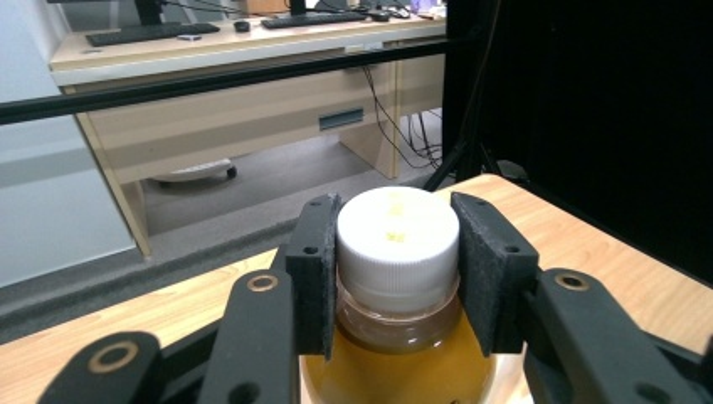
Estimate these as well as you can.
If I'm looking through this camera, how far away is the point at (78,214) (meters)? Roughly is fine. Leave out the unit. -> 1.2
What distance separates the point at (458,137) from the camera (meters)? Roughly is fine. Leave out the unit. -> 1.6
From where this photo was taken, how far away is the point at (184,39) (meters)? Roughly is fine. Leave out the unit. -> 1.3
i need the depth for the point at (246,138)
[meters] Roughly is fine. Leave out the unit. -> 1.4
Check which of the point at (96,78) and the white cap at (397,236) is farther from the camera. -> point at (96,78)
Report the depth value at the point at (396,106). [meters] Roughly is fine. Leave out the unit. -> 1.7
